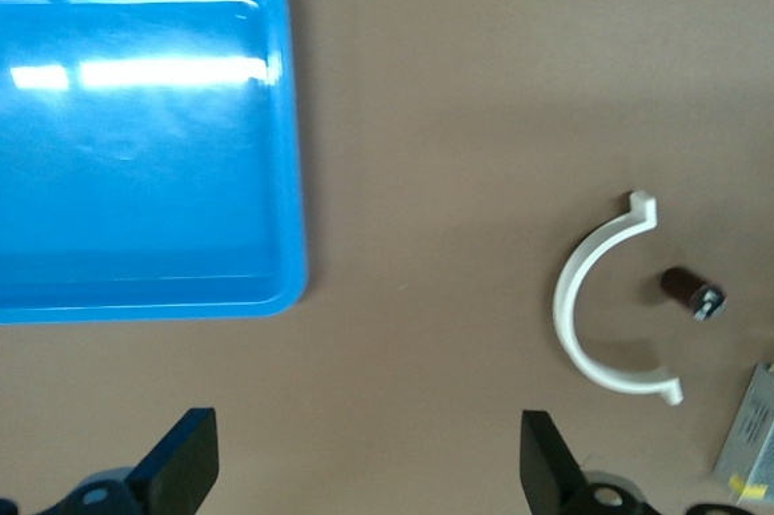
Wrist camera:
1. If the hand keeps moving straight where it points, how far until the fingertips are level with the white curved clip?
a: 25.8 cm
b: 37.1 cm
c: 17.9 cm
a
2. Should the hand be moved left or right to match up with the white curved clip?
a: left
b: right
b
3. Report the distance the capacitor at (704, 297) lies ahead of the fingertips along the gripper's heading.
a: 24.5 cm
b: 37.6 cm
a
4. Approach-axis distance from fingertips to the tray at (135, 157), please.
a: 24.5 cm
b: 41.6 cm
a
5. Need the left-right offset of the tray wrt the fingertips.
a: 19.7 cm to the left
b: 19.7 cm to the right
a
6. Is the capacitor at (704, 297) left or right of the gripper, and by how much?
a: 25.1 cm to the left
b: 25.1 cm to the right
b
